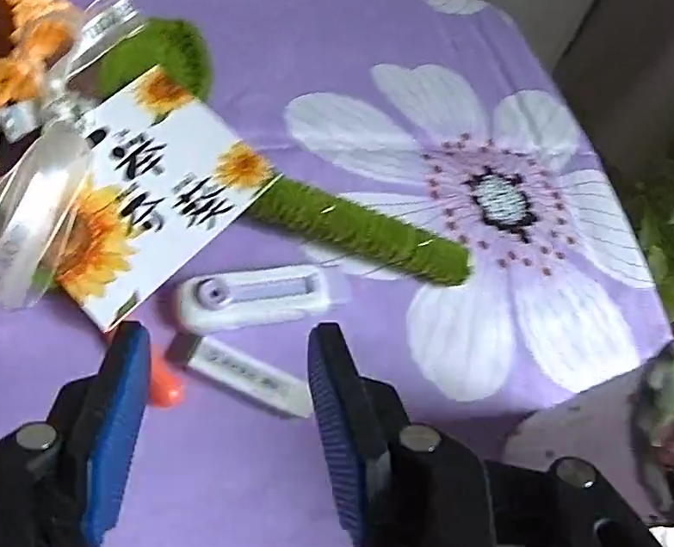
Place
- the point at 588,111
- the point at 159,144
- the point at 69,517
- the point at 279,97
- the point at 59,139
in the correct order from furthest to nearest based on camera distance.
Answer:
the point at 588,111 > the point at 279,97 > the point at 159,144 > the point at 59,139 > the point at 69,517

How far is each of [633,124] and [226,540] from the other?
0.849 meters

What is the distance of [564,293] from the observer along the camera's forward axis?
294 millimetres

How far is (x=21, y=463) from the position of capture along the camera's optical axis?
6.6cm

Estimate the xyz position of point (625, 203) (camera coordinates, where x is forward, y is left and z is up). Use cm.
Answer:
(54.8, -34.0, 6.9)

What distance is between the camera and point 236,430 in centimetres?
21.5

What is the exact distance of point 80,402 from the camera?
0.085 m

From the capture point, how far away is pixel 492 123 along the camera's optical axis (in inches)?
13.58

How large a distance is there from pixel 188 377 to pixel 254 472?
0.166ft

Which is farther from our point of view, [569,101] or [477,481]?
[569,101]

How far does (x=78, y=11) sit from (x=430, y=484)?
26.9 cm

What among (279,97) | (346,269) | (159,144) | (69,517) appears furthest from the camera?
(279,97)

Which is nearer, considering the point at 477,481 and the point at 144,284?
the point at 477,481

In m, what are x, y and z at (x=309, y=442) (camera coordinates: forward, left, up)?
(0.221, 0.010, -0.073)

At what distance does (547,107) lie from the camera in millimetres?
369

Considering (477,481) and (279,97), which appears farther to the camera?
(279,97)

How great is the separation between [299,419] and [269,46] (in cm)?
24.0

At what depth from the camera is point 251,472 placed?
0.684ft

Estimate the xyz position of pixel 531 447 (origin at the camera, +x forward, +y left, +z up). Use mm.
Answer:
(219, -90, -79)

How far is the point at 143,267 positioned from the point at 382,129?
173 mm

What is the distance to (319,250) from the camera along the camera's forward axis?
266 millimetres

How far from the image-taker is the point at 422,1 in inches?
15.73

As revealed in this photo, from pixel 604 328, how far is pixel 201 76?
28.4cm
